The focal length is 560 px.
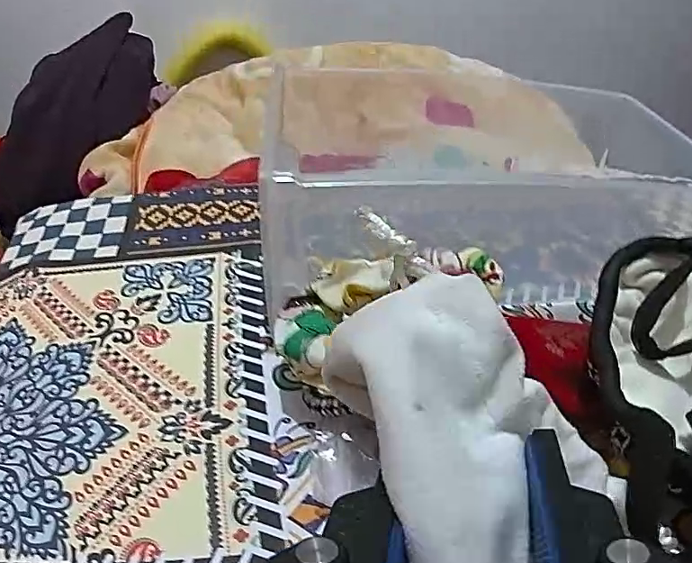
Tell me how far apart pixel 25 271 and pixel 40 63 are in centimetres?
89.9

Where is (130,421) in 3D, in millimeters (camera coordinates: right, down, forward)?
(-90, 54, 209)

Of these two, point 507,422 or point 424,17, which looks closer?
point 507,422

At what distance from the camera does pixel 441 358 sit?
108 mm

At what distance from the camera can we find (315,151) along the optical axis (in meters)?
0.365

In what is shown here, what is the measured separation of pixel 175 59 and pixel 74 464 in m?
1.550

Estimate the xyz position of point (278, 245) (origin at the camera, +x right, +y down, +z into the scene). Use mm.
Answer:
(-28, -15, 225)

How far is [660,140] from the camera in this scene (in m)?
0.320

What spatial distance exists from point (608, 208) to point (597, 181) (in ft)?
0.052

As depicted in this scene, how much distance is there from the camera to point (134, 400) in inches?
8.57

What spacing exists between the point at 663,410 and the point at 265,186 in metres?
0.166

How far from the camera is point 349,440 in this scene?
19.7cm

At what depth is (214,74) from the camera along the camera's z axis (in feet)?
2.939

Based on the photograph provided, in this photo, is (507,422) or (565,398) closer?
(507,422)

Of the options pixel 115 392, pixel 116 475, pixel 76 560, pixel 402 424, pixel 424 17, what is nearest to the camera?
pixel 402 424

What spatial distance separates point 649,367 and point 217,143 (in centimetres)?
68.2

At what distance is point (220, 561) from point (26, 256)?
23.2cm

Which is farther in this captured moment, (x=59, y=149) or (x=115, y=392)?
(x=59, y=149)

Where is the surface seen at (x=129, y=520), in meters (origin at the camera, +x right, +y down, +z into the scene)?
(-0.081, 0.081, 0.173)

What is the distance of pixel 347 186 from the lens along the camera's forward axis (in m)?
0.212

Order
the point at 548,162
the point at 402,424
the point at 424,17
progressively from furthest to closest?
the point at 424,17
the point at 548,162
the point at 402,424

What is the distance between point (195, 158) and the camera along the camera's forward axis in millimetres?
706

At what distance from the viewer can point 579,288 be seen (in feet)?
0.869
